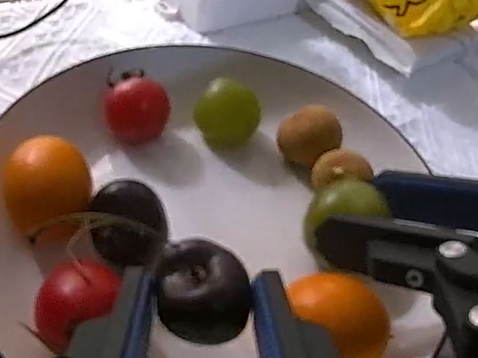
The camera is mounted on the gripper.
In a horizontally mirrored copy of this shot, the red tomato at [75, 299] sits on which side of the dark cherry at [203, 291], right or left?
right
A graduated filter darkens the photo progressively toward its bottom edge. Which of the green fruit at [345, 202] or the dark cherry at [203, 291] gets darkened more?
the dark cherry
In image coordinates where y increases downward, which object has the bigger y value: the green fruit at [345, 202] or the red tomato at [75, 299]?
the red tomato
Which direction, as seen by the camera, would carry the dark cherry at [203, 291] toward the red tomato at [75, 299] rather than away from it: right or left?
left
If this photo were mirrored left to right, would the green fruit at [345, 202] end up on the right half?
no
